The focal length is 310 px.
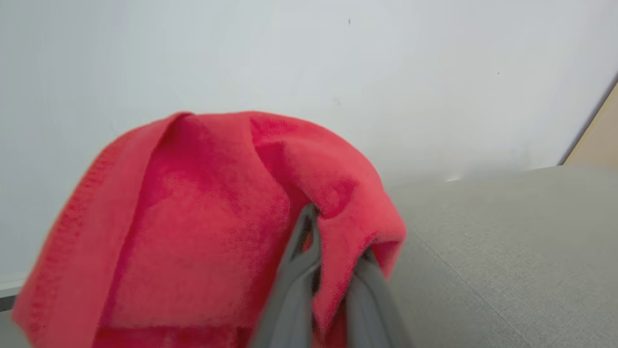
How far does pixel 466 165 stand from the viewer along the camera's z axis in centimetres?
110.9

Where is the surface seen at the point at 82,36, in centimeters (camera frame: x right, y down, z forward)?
(-32.1, -19.6, 45.0)

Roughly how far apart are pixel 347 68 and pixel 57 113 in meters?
0.52

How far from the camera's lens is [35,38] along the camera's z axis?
0.43 metres

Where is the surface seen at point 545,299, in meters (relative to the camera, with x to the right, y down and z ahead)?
(0.337, 0.179, 0.416)

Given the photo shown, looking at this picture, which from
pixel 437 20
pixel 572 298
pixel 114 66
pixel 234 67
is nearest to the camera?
pixel 572 298

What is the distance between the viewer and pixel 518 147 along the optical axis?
3.971ft

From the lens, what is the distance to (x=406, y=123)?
846 mm

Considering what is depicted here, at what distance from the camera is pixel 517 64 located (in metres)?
0.92

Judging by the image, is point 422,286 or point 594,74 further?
point 594,74

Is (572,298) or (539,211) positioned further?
(539,211)

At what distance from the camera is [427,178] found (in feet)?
3.34

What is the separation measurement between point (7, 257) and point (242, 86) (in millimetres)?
530

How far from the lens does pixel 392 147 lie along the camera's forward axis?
0.87m

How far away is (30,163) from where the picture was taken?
1.642ft

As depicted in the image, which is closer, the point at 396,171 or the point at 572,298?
the point at 572,298

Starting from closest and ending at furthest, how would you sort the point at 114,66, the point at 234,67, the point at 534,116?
the point at 114,66 → the point at 234,67 → the point at 534,116

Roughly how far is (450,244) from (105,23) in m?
0.63

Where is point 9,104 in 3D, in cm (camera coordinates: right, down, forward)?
(-43.2, -10.1, 45.0)

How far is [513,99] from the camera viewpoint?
39.88 inches

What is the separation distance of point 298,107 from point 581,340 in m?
0.60

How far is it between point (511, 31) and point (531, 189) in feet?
1.51

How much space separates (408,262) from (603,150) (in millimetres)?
1252
